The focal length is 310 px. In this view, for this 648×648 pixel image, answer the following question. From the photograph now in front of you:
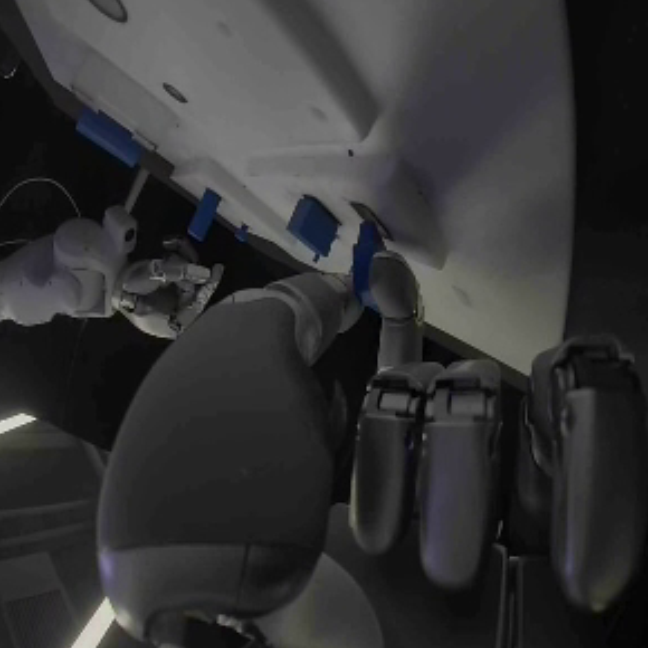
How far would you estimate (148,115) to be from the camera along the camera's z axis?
0.156 meters

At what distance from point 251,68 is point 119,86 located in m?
0.135

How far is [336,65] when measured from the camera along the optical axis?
6.4cm

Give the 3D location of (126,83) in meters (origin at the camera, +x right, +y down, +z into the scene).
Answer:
(-0.119, -0.114, 0.140)

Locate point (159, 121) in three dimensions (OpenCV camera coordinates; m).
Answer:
(-0.104, -0.101, 0.161)

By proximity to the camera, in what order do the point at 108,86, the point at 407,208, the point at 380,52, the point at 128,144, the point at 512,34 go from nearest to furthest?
the point at 512,34 → the point at 380,52 → the point at 407,208 → the point at 108,86 → the point at 128,144

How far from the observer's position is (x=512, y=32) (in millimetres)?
37

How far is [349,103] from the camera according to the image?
0.226 ft

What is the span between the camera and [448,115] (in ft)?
0.209

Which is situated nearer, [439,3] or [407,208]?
[439,3]

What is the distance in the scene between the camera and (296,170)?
0.122 m

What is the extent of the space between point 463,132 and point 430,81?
0.014 metres

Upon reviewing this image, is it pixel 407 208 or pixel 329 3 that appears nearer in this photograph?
pixel 329 3

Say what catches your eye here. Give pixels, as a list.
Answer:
- small blue peg (360, 260)

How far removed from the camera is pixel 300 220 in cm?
14.2

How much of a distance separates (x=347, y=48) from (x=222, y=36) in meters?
0.033

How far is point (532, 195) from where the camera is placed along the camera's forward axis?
2.61 inches

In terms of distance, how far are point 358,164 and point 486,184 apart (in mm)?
43
